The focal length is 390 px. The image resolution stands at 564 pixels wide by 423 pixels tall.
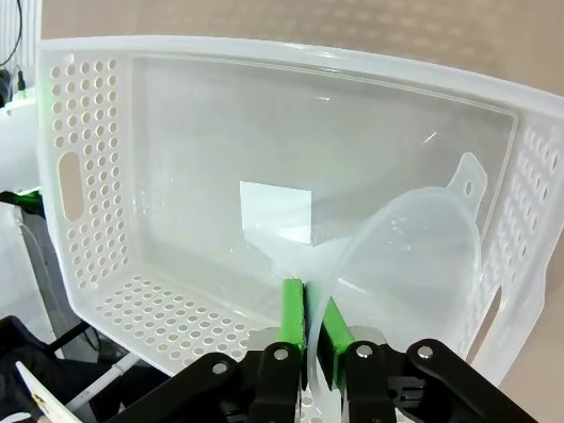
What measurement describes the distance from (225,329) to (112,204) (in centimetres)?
13.5

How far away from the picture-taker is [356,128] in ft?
0.67

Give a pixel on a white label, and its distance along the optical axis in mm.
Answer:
(275, 213), 250 mm

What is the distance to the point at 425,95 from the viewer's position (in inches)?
7.10

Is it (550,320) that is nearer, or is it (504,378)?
(550,320)

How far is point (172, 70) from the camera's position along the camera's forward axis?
247 mm

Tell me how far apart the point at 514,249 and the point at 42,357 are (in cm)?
220.0

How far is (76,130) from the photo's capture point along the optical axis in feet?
0.79

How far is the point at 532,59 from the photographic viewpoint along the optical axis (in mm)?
148

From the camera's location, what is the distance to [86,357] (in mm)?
2374

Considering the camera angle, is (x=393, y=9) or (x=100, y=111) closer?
(x=393, y=9)

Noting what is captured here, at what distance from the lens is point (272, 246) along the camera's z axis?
0.855 ft

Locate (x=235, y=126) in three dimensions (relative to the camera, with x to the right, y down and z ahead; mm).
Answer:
(-30, -54, 240)

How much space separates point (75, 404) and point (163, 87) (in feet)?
4.86

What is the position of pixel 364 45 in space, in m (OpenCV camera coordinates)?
(0.042, -0.087, 0.186)

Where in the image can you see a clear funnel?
(413, 253)

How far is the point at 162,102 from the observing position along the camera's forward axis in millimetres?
261

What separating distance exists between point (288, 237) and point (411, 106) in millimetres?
115

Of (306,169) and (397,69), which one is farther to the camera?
(306,169)
